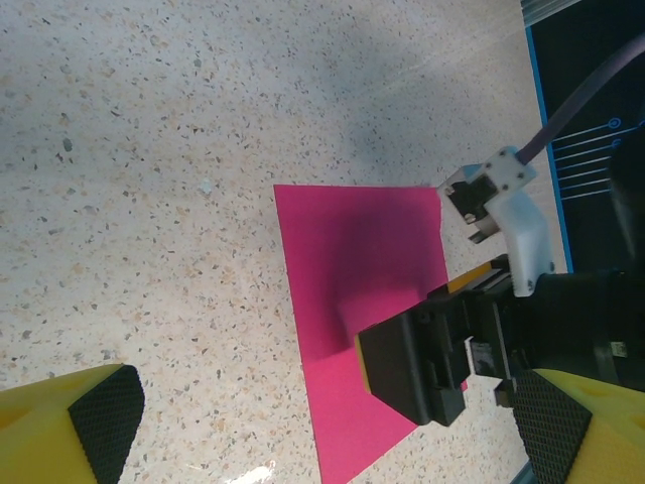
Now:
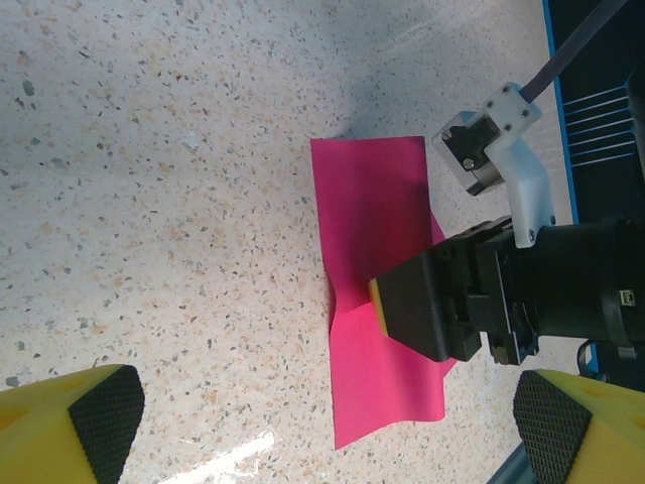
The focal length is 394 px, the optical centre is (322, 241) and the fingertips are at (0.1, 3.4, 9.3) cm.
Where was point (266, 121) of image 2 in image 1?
[272, 166]
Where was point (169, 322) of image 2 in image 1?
[183, 353]
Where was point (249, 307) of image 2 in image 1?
[255, 339]
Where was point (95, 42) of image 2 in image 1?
[124, 103]
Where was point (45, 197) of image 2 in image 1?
[77, 240]
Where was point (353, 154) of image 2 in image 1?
[352, 195]
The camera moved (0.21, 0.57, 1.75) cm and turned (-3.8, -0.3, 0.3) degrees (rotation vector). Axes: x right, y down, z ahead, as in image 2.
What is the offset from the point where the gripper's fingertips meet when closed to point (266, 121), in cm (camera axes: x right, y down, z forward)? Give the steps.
Match in image 1: (272, 166)
Lens distortion: small
With the camera's turn undone = (272, 166) rotated by (3.8, 0.3, -0.3) degrees = (273, 139)
Disparity in y = 139 − 121 = 18 px
Pixels from centre = 139 − 241 = -102 px
Depth = (focal length × move down − pixels from centre × move ahead) ÷ disparity = (394 × 0.57 − (-102) × 1.75) ÷ 18 = (224.58 − (-178.5)) ÷ 18 = 403.08 ÷ 18 = 22.4 cm
Right of the camera = (x − centre x) × depth ÷ focal length = (266 − 322) × 22.4 ÷ 394 = -3.2 cm
Down from the camera = (y − centre y) × depth ÷ focal length = (121 − 241) × 22.4 ÷ 394 = -6.8 cm
From the fingertips = (right, down, depth) − fingertips = (-3.2, -6.8, 22.4) − (0.1, 3.4, 9.3) = (-3.3, -10.2, 13.1) cm
Between the fingers? no
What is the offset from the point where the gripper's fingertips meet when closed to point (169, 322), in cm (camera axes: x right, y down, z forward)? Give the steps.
Match in image 1: (183, 353)
Lens distortion: small
With the camera's turn undone = (183, 353) rotated by (3.8, 0.3, -0.3) degrees = (188, 326)
Disparity in x = 188 − 169 = 19 px
Pixels from centre = 188 − 322 = -134 px
Depth = (focal length × move right − pixels from centre × move ahead) ÷ disparity = (394 × 0.21 − (-134) × 1.75) ÷ 19 = (82.74 − (-234.5)) ÷ 19 = 317.24 ÷ 19 = 16.7 cm
Right of the camera = (x − centre x) × depth ÷ focal length = (169 − 322) × 16.7 ÷ 394 = -6.5 cm
Down from the camera = (y − centre y) × depth ÷ focal length = (322 − 241) × 16.7 ÷ 394 = 3.4 cm
From the fingertips = (right, down, depth) − fingertips = (-6.5, 3.4, 16.7) − (0.1, 3.4, 9.3) = (-6.6, 0.0, 7.4) cm
Between the fingers? no
